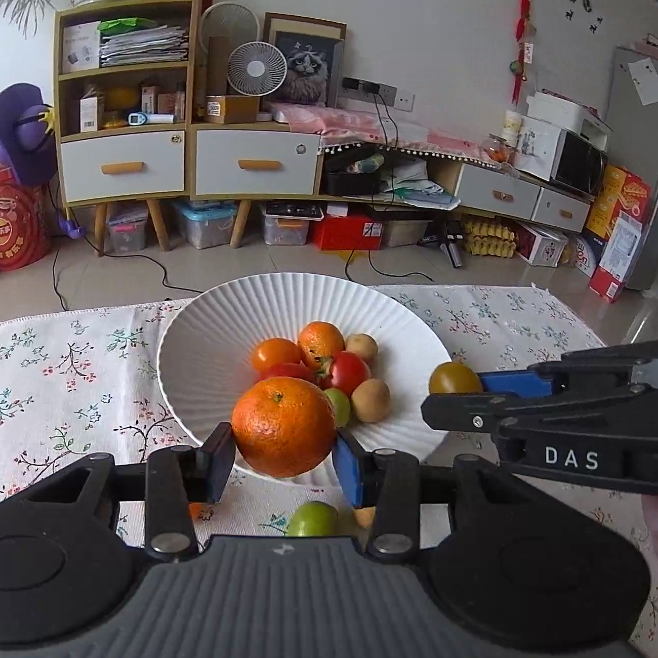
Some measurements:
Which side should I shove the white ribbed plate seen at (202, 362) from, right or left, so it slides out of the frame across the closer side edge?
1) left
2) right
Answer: 2)
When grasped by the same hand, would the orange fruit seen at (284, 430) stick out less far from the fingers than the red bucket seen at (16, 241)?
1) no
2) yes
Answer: 2)
